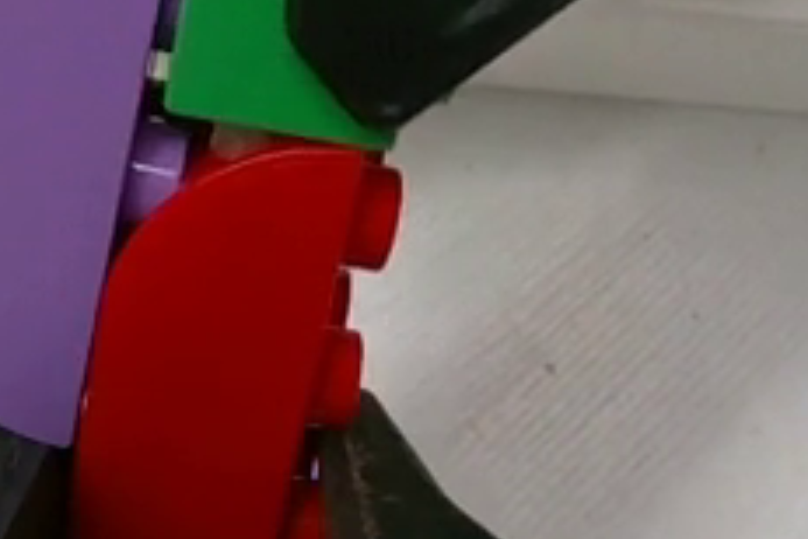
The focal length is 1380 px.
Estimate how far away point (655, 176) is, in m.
0.344
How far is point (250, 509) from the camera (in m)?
0.123
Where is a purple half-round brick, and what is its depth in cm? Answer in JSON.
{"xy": [36, 71], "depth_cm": 11.2}
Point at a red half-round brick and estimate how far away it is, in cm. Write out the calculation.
Position in the image: (208, 460)
Edge pixels: (82, 417), (304, 462)
Apparent size = √((304 − 82)² + (462 − 417)²) = 227 px
Actual size ≈ 2.0 cm
Depth = focal length × actual size / apparent size = 1380 × 2.0 / 227 = 12.2 cm
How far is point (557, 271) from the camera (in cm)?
34.3
